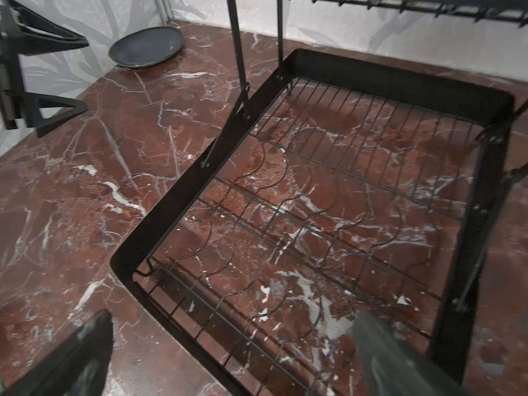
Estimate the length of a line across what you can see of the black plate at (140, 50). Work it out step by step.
Actual size ≈ 18.5 cm
Opposite edges: (112, 59), (182, 36)
Apparent size = √((182 − 112)² + (59 − 36)²) = 74 px
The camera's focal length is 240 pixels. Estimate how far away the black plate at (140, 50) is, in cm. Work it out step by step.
Distance = focal length × actual size ÷ apparent size = 240 × 18.5 ÷ 74 = 60.0 cm
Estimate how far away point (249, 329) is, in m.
0.261
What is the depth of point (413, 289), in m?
0.255
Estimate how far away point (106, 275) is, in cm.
32.2
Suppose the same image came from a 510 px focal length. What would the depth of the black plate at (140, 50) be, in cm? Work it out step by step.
Distance = focal length × actual size ÷ apparent size = 510 × 18.5 ÷ 74 = 127.5 cm
